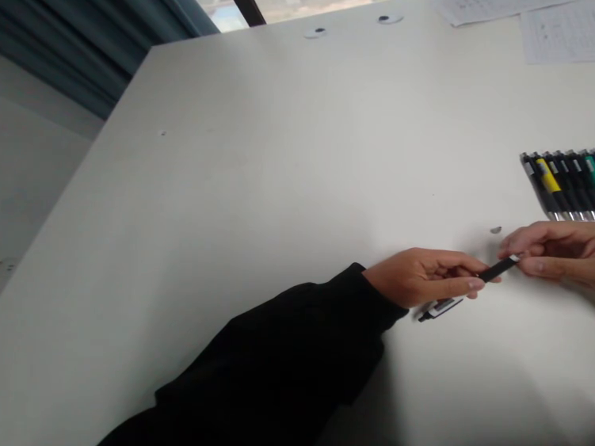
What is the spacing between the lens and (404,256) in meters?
0.226

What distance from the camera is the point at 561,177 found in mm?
240

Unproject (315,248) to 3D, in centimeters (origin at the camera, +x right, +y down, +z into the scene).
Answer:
(2.5, 4.6, 34.9)

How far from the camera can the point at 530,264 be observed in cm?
15.7

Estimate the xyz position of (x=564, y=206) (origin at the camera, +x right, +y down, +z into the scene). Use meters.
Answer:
(0.323, -0.026, 0.225)

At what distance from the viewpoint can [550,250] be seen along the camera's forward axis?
18.5 cm

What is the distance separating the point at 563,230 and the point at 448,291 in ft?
0.415

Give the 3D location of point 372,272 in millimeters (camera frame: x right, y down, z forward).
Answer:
(71, 65, 233)

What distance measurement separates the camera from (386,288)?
213 mm

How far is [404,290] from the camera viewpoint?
0.204m

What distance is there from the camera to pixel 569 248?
17.2 centimetres

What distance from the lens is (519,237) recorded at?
175 millimetres

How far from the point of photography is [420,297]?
0.198 metres
